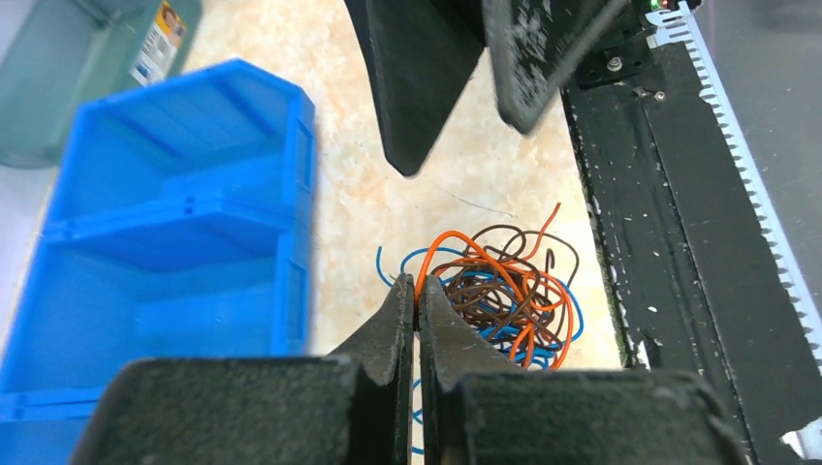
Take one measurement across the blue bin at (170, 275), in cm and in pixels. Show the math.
Real size ≈ 25.2 cm
Opposite edges: (33, 258), (309, 269)
Apparent size = sqrt((309 - 33)^2 + (269 - 258)^2) = 276 px
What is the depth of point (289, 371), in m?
0.03
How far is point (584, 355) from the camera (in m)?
0.33
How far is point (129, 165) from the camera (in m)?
0.48
